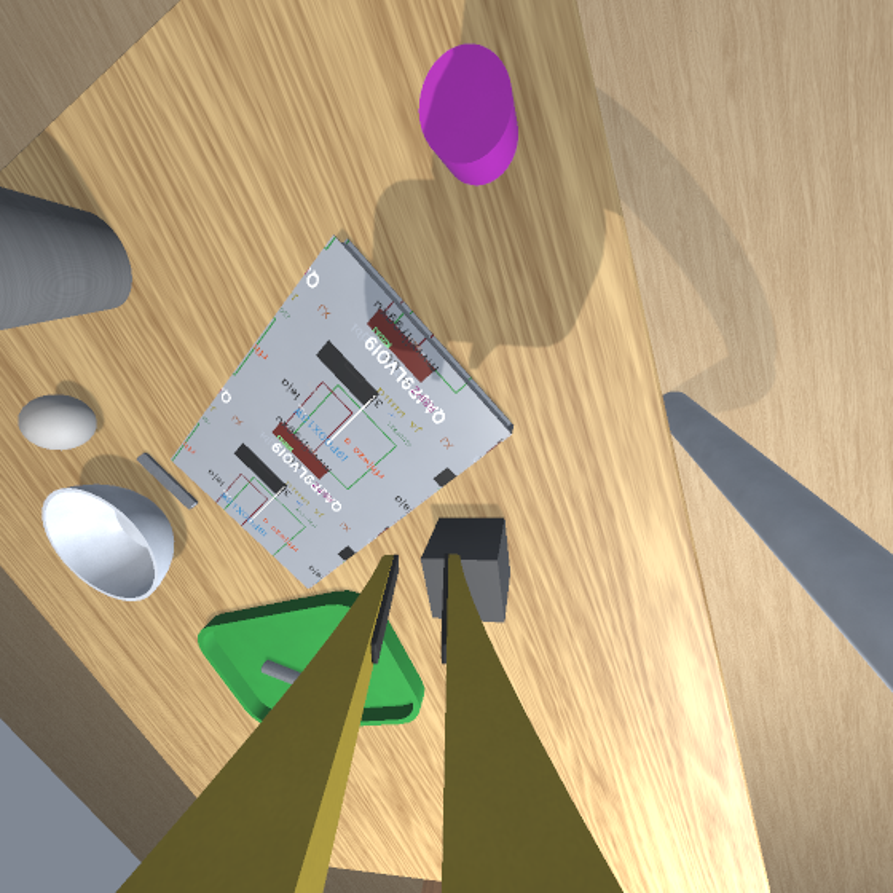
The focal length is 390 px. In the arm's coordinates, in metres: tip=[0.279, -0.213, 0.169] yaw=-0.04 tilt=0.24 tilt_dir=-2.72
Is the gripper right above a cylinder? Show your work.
Cylinder: pixel (469, 114)
Spot straight below the gripper: (478, 432)
Gap right in the image ≈ -0.002 m
Gap up in the image ≈ 0.134 m
Image right, in the arm's axes = (cos(yaw), sin(yaw)) = (cos(-0.04), sin(-0.04)) = (0.999, -0.040)
Image up, in the arm's axes = (-sin(yaw), cos(yaw)) = (0.040, 0.999)
Move = gap right × image right + gap up × image up = -0.002 × (0.999, -0.040) + 0.134 × (0.040, 0.999) = (0.003, 0.134) m
Target = tip + move = (0.279, -0.213) + (0.003, 0.134) = (0.282, -0.079) m
Distance to move = √(0.003² + 0.134²) = 0.134 m
Lined up (within 0.02 m)? 0.134 ≥ 0.02, so no
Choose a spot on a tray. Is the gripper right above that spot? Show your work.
Tray: pixel (297, 649)
Spot straight below the gripper: (478, 432)
Gap right in the image ≈ -0.160 m
Gap up in the image ≈ -0.219 m
Image right, in the arm's axes = (cos(yaw), sin(yaw)) = (cos(-0.04), sin(-0.04)) = (0.999, -0.040)
Image up, in the arm's axes = (-sin(yaw), cos(yaw)) = (0.040, 0.999)
Move = gap right × image right + gap up × image up = -0.160 × (0.999, -0.040) + (-0.219) × (0.040, 0.999) = (-0.169, -0.212) m
Target = tip + move = (0.279, -0.213) + (-0.169, -0.212) = (0.110, -0.425) m
Distance to move = √((-0.169)² + (-0.212)²) = 0.271 m
Lined up (within 0.02 m)? 0.271 ≥ 0.02, so no
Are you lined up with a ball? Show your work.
Ball: pixel (56, 421)
Spot straight below the gripper: (478, 432)
Gap right in the image ≈ -0.286 m
Gap up in the image ≈ -0.005 m, after correcting for the viewing angle (in raw pixels, the point is above the landing spot)
Image right, in the arm's axes = (cos(yaw), sin(yaw)) = (cos(-0.04), sin(-0.04)) = (0.999, -0.040)
Image up, in the arm's axes = (-sin(yaw), cos(yaw)) = (0.040, 0.999)
Move = gap right × image right + gap up × image up = -0.286 × (0.999, -0.040) + (-0.005) × (0.040, 0.999) = (-0.286, 0.006) m
Target = tip + move = (0.279, -0.213) + (-0.286, 0.006) = (-0.007, -0.207) m
Distance to move = √((-0.286)² + 0.006²) = 0.286 m
Lined up (within 0.02 m)? 0.286 ≥ 0.02, so no
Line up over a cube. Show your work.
Cube: pixel (476, 558)
Spot straight below the gripper: (478, 432)
Gap right in the image ≈ 0.004 m
Gap up in the image ≈ -0.063 m
Image right, in the arm's axes = (cos(yaw), sin(yaw)) = (cos(-0.04), sin(-0.04)) = (0.999, -0.040)
Image up, in the arm's axes = (-sin(yaw), cos(yaw)) = (0.040, 0.999)
Move = gap right × image right + gap up × image up = 0.004 × (0.999, -0.040) + (-0.063) × (0.040, 0.999) = (0.001, -0.063) m
Target = tip + move = (0.279, -0.213) + (0.001, -0.063) = (0.280, -0.276) m
Distance to move = √(0.001² + (-0.063)²) = 0.063 m
Lined up already (within 0.02 m)? 0.063 ≥ 0.02, so no
